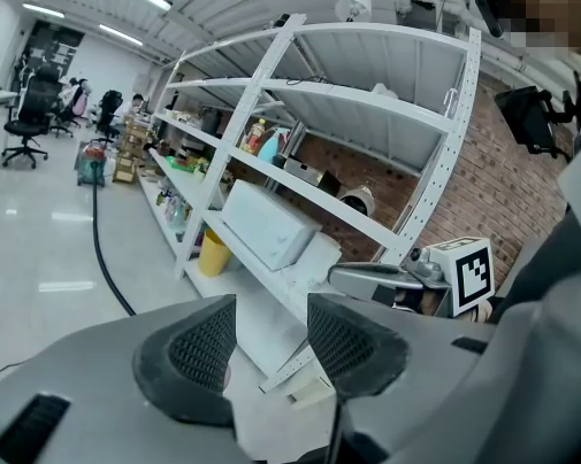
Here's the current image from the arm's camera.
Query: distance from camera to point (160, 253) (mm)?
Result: Its depth is about 1252 millimeters.
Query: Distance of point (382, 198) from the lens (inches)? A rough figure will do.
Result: 44 inches or so.
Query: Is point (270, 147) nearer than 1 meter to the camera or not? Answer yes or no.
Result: Yes.
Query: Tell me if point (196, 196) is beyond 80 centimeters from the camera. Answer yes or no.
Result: Yes.
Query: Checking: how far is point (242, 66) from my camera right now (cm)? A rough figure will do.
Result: The camera is 133 centimeters from point (242, 66).
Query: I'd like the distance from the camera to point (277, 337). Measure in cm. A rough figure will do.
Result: I'd estimate 102 centimeters.
